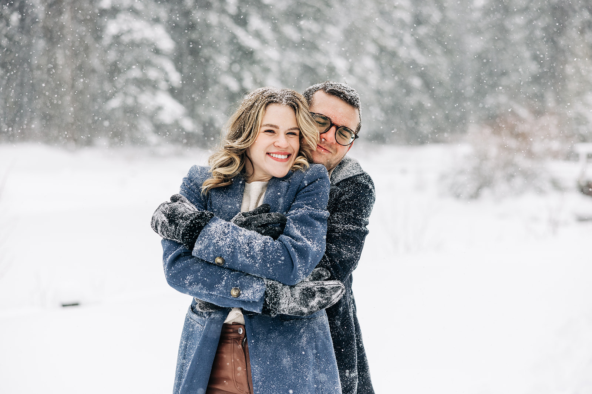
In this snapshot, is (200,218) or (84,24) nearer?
(200,218)

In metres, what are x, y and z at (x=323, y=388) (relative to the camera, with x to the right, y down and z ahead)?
(0.09, 0.65, 1.38)

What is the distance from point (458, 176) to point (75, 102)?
13.9 m

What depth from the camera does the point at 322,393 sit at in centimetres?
138

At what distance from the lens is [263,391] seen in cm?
134

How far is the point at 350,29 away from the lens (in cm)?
2020

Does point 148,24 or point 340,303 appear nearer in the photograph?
point 340,303

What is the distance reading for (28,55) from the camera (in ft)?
47.8

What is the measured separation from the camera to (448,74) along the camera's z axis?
24844 millimetres

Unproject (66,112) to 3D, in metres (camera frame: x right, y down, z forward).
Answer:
(-8.61, -3.17, 15.34)

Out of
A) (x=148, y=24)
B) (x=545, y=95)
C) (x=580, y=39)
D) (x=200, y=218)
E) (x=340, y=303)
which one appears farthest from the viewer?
(x=545, y=95)

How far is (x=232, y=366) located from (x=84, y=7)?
16940 mm

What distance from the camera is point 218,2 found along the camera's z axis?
15695 mm

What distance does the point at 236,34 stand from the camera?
1557 centimetres

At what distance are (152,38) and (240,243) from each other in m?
15.2

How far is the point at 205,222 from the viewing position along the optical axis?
1.32 meters

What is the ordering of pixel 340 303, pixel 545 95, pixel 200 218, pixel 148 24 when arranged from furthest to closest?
pixel 545 95 → pixel 148 24 → pixel 340 303 → pixel 200 218

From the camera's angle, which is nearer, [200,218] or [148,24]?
[200,218]

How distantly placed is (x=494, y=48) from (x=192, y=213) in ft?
92.6

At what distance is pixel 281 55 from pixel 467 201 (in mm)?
9500

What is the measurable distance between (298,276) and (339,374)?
21.7 inches

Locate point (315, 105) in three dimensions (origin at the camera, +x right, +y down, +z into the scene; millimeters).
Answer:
(82, -397, 1759)

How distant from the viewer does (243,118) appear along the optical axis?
1550mm
